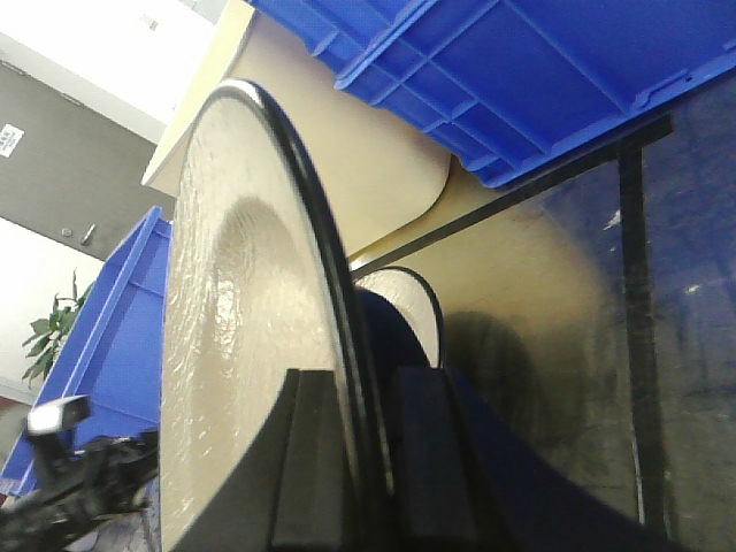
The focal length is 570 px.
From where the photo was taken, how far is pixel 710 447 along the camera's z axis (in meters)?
0.255

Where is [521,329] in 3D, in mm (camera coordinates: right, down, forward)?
(102, 47, 383)

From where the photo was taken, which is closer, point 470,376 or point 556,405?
point 556,405

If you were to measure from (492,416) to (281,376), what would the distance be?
0.345ft

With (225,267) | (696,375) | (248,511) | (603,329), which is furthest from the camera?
(603,329)

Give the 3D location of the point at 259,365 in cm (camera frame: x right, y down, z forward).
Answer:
(-4.0, 3.8, 20.6)

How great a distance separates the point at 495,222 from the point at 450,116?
108 mm

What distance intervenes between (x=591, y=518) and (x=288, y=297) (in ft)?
0.427

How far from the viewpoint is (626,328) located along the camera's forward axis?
0.318 meters

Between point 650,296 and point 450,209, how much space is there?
0.239 m

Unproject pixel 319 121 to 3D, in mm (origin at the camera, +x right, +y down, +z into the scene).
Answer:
(-43, -117, 483)

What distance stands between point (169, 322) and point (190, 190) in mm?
63

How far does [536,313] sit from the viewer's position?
378 millimetres

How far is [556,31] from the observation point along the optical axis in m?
0.341

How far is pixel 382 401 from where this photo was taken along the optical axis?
0.324 ft

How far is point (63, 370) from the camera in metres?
1.036

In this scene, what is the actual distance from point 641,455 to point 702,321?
0.239ft

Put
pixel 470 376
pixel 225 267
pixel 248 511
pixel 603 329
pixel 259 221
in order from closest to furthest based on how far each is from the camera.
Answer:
1. pixel 248 511
2. pixel 259 221
3. pixel 225 267
4. pixel 603 329
5. pixel 470 376

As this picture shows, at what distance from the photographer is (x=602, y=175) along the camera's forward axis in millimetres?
391

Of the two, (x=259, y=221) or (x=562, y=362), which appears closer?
(x=259, y=221)

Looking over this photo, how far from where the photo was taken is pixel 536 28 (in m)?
0.329

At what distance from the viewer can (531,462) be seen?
0.083m
